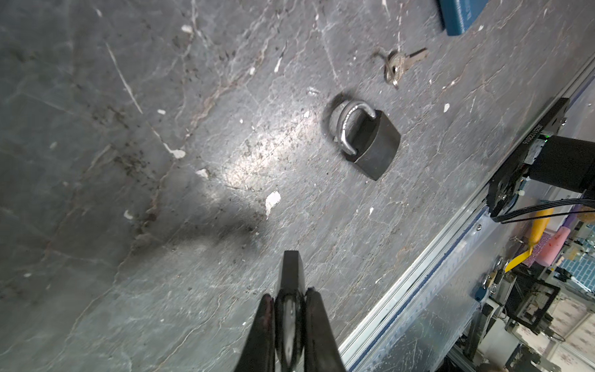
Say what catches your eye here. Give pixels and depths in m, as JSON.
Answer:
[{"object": "black lock", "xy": [377, 147], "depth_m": 0.131}]

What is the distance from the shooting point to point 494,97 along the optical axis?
22.6cm

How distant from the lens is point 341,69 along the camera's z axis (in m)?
0.113

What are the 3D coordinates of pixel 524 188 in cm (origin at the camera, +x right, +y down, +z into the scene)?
(41.9, 0.4, 43.3)

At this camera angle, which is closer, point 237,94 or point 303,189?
point 237,94

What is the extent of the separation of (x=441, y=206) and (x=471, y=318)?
0.591 metres

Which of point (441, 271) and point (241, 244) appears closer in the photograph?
point (241, 244)

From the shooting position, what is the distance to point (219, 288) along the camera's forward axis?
0.398 ft

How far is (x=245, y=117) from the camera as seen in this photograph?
0.312 feet

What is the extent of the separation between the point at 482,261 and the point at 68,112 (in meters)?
0.599

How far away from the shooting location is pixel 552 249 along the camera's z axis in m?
0.556

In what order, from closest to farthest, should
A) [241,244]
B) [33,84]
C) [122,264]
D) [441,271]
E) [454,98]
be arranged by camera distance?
[33,84] < [122,264] < [241,244] < [454,98] < [441,271]

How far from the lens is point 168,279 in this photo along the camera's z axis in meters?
0.102

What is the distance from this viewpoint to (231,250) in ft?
0.383

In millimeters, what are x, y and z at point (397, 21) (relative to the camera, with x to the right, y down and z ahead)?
(54, -83, 122)

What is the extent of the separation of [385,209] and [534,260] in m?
0.690

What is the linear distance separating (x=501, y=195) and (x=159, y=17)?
42.9cm

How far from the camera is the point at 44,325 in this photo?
0.083 meters
